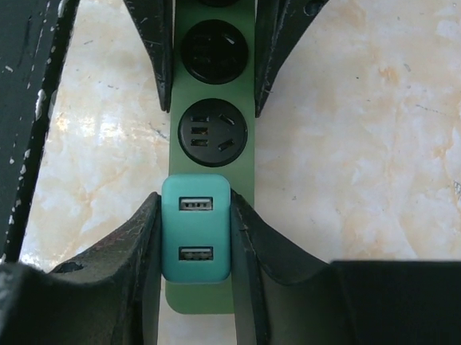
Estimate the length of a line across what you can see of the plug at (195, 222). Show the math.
Real span ≈ 3.8 cm
Endpoints: (195, 174), (195, 283)
Span in the image = 283 - 174 = 109 px
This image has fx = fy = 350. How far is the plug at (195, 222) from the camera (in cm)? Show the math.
Distance = focal length × real span / span in the image = 350 × 3.8 / 109 = 12.2 cm
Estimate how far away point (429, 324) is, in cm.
3.1
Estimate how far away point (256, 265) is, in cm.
7.8
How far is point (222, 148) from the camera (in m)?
0.183
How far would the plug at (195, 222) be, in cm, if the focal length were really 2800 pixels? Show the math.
Distance = focal length × real span / span in the image = 2800 × 3.8 / 109 = 97.6 cm
